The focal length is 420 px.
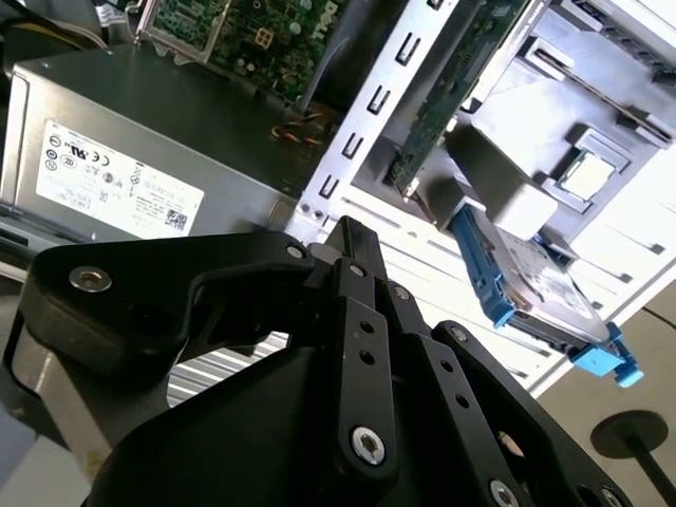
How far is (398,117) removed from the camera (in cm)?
34.0

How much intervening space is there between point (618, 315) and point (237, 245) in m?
0.487

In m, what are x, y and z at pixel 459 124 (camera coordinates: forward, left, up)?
(0.340, -0.100, 0.105)

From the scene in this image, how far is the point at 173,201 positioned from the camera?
0.215 metres

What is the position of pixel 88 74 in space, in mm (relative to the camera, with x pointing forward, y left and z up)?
(209, 126, 90)

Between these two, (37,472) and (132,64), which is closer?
(132,64)

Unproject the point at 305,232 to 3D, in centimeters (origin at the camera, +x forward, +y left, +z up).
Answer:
(20.6, 1.5, 1.0)

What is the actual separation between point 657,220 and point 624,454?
6.714ft

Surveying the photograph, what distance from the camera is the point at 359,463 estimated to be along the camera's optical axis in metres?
0.058

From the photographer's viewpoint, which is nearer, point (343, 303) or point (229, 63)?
point (343, 303)

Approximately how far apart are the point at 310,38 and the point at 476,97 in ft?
0.423

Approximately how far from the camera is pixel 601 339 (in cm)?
27.2

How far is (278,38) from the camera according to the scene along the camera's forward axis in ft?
0.983

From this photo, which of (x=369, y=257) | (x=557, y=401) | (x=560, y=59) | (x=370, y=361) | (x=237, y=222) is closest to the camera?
(x=370, y=361)

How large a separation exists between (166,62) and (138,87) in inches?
2.53

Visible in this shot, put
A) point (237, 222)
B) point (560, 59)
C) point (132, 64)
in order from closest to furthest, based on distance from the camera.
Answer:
1. point (237, 222)
2. point (132, 64)
3. point (560, 59)

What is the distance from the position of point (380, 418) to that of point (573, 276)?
42.7cm

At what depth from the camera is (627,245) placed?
405 mm

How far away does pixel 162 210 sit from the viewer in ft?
0.715

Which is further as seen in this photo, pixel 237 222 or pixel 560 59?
pixel 560 59

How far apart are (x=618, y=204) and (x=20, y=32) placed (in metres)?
0.511

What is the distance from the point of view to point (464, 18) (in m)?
0.300

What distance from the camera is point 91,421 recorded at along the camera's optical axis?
0.060 metres
